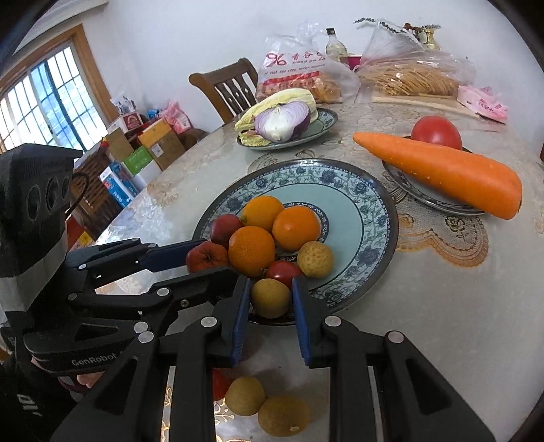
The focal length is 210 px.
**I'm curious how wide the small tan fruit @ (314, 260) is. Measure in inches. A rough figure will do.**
Maybe 1 in.

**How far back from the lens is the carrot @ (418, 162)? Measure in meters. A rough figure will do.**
Somewhere near 0.14 m.

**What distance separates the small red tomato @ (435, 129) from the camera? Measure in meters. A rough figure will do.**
Maybe 0.15 m.

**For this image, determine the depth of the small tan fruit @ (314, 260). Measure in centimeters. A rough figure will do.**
The depth is 13 cm.

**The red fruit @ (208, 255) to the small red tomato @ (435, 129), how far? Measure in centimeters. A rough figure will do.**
Around 24 cm, point to point.

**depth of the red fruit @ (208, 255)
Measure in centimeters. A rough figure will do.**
About 14 cm.

